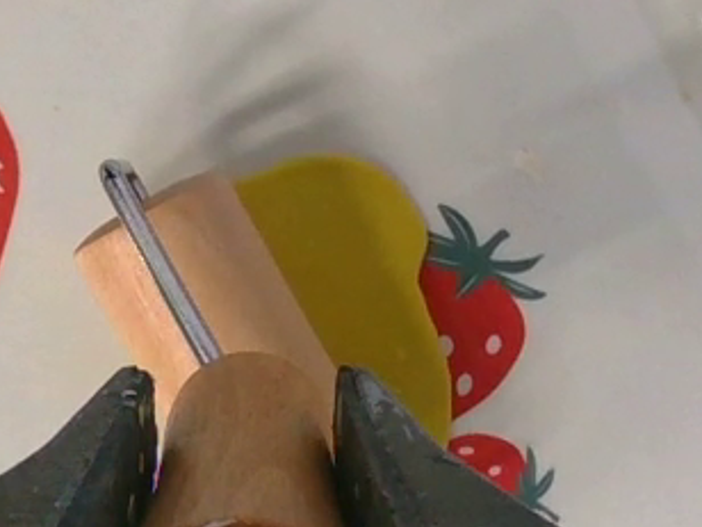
1. In the actual world, the surface at (479, 300) is how far from the surface at (696, 1) (m)?
0.094 meters
2. In the actual world, the surface at (559, 281) is how far from the surface at (502, 236) (m)?
0.020 meters
3. In the actual world, the surface at (101, 436) is how far from the surface at (682, 505) (m)?
0.215 meters
4. i need the depth for the surface at (696, 1)
In m, please.
0.263 meters
5. From where this photo was taken, how far away is the surface at (101, 436) (m)?
0.108 meters
6. Compute the depth of the surface at (347, 53) in camera coordinates. In m, please.
0.252 meters
7. Find the distance between the surface at (502, 236) and the camera. In m, please.
0.264 meters
